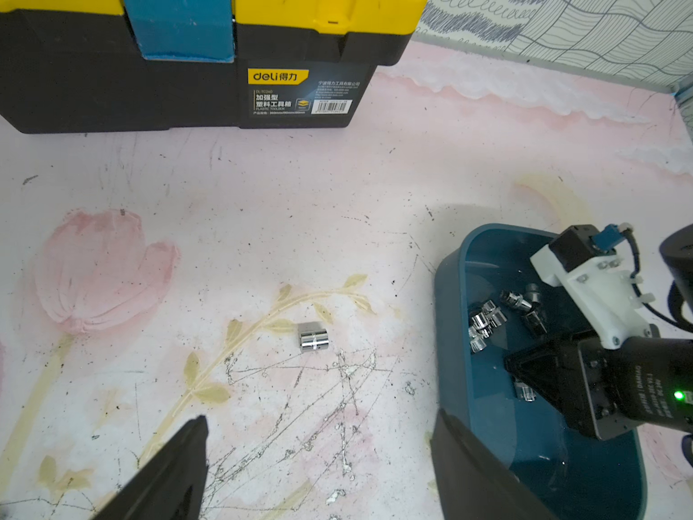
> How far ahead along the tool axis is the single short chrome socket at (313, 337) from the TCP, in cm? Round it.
About 16 cm.
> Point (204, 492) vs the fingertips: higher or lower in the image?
Lower.
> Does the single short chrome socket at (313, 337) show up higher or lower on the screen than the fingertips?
Higher.
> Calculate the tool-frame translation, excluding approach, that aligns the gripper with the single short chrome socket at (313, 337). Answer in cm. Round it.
1 cm to the left, 9 cm down.
